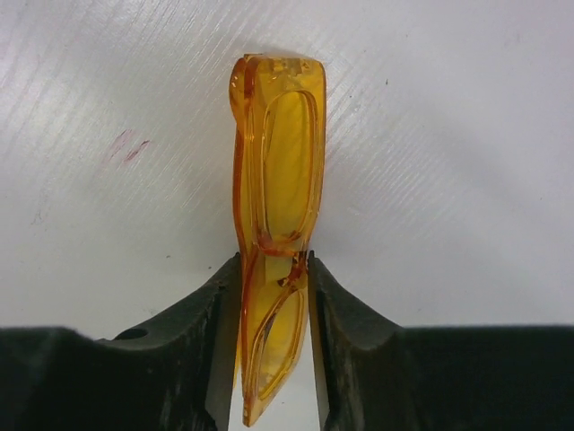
Input: Compare the depth of the spot at <411, 255> and the spot at <85, 224>. Which is farther?
Output: spot at <411, 255>
Input: How far away from the viewer does the spot at <9, 315> sit, in mm?
Output: 148
Input: I want to know how far the spot at <85, 224> is from the spot at <411, 255>. [mm]
Output: 139
Input: Is the spot at <136, 338> in front of the spot at <378, 254>, as seen from the camera? Write 1 for yes and 0 for no.
Output: 1
Input: What distance is the spot at <108, 208> from the camera at, in mm?
Output: 134
